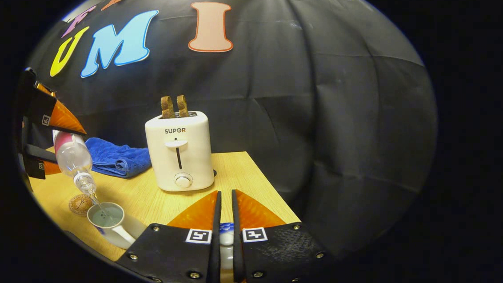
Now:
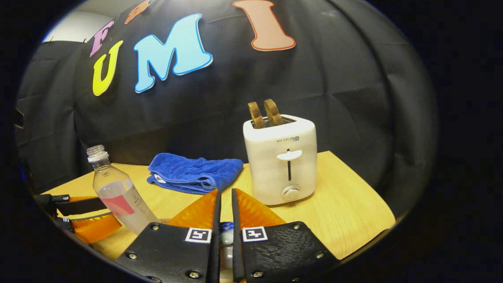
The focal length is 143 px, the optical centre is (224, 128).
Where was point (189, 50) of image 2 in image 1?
[132, 43]
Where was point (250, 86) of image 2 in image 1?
[177, 83]
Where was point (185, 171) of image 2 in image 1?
[108, 155]
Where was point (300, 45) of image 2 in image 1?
[237, 49]
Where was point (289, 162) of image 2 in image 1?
[177, 150]
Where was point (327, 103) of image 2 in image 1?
[248, 106]
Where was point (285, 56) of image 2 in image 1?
[219, 58]
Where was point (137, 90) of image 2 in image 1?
[82, 75]
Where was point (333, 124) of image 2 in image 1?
[251, 126]
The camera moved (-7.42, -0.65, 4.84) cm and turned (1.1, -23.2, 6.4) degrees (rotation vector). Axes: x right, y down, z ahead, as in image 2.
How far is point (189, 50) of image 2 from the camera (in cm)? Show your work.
Same point in image 1: (132, 43)
Lens distortion: too large to triangulate
Estimated depth ≈ 40.5 cm
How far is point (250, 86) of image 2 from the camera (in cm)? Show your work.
Same point in image 1: (177, 83)
Lens distortion: too large to triangulate
Estimated depth ≈ 41.5 cm
